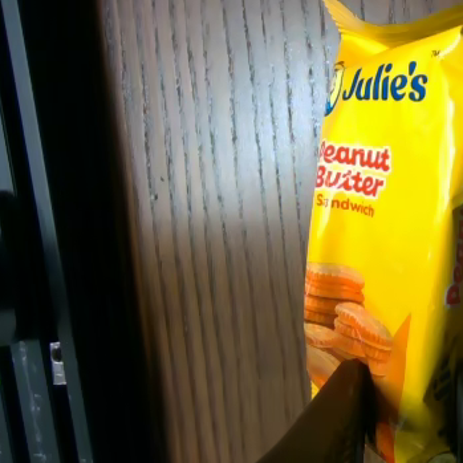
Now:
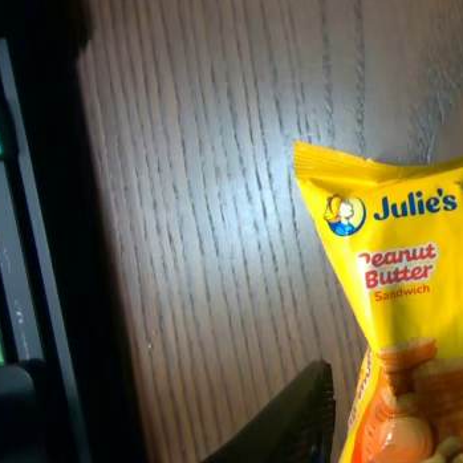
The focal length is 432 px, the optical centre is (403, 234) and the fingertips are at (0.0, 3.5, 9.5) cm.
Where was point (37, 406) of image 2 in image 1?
[6, 254]
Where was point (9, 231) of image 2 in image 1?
out of view
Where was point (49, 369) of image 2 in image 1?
[22, 209]
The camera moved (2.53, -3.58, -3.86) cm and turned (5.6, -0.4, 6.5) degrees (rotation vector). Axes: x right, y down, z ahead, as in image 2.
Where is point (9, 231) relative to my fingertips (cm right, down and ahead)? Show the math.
Match in image 1: out of view, so can't triangulate
Depth by eye ≈ 16.8 cm
Right of the camera ≈ -15.5 cm
Down from the camera ≈ -0.1 cm
Offset = (right, down, depth) - fingertips = (-15.5, -0.1, 16.8) - (0.0, 3.5, 9.5) = (-15.5, -3.6, 7.3) cm
Between the fingers? no
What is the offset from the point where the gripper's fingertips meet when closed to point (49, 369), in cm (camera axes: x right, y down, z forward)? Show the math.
Match in image 1: (22, 209)
Lens distortion: small
Without the rotation = (22, 209) rotated by (-5.6, 0.4, -6.5) degrees = (28, 294)
Disparity in y = 294 - 369 = -75 px
Pixels from centre = 294 - 234 = 60 px
Depth = (focal length * move down - pixels from centre * move ahead) / disparity = (432 * (-3.58) - 60 * (-3.86)) / (-75) = (-1546.56 - (-231.6)) / (-75) = -1314.96 / (-75) = 17.5 cm
Right of the camera ≈ -14.5 cm
Down from the camera ≈ 5.6 cm
Offset = (right, down, depth) - fingertips = (-14.5, 5.6, 17.5) - (0.0, 3.5, 9.5) = (-14.5, 2.1, 8.0) cm
Between the fingers? no
